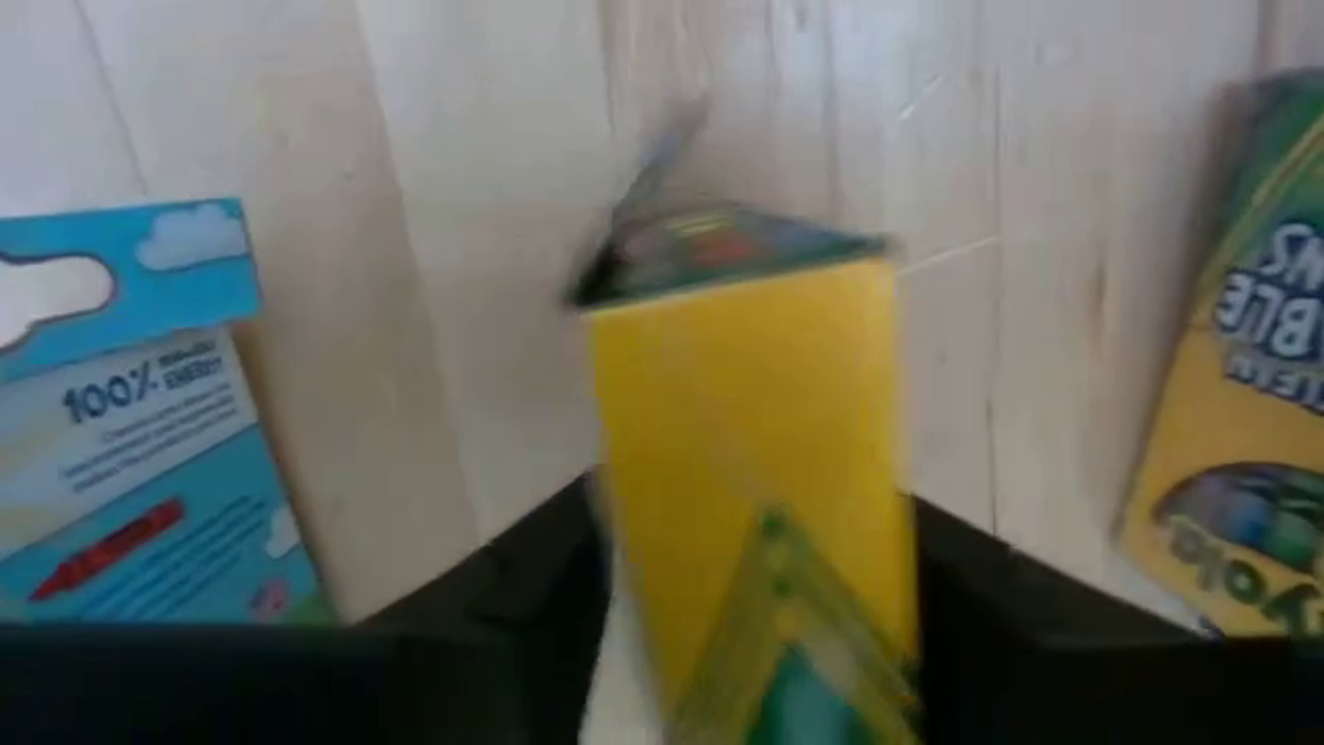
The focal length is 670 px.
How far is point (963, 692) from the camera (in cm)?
6.8
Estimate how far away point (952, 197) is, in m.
0.13
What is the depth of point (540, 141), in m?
0.12
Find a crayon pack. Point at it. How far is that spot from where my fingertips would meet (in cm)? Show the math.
Where the fingertips would meet: pixel (726, 489), depth ≈ 10.9 cm
Crayon pack: pixel (756, 443), depth ≈ 6.8 cm
Ahead = object depth - fingertip depth = 6.8 - 10.9 = -4.1 cm
Right of the fingertips ≈ -0.1 cm
Down from the fingertips ≈ -1.2 cm
Total distance = sqrt(ahead^2 + right^2 + down^2) = sqrt((-4.1)^2 + (-0.1)^2 + (-1.2)^2) = 4.3 cm
